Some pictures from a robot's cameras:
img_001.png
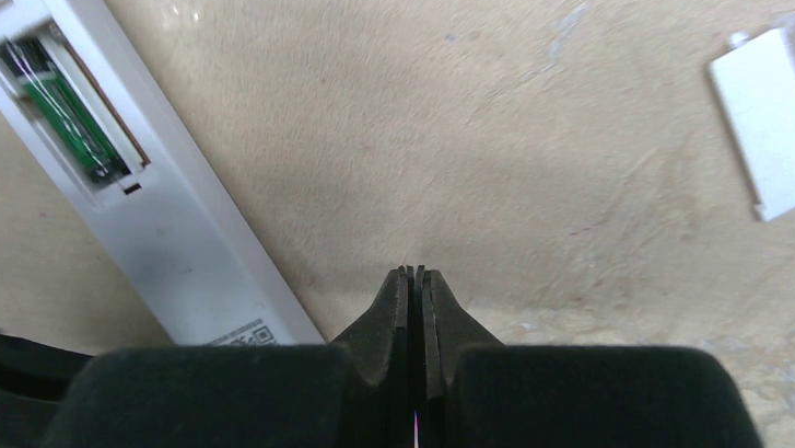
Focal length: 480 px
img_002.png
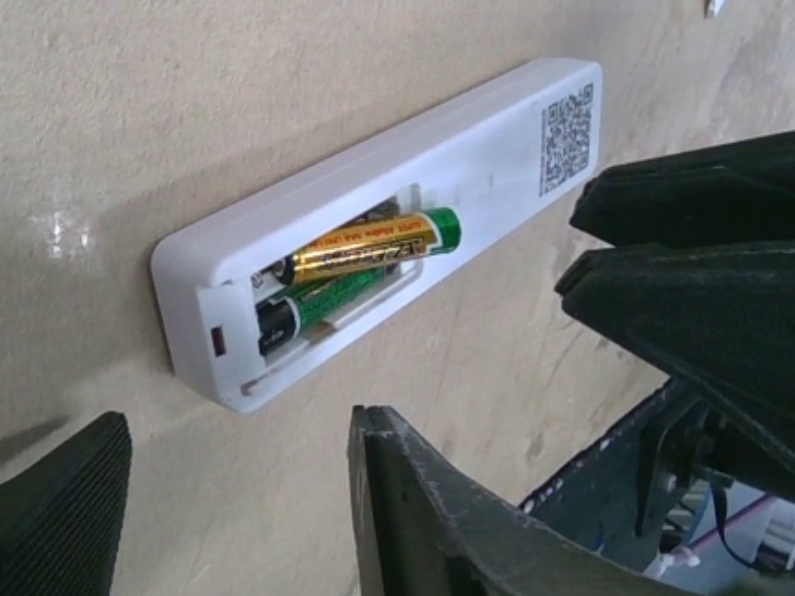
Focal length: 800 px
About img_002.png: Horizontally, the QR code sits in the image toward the right.
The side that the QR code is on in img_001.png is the left.
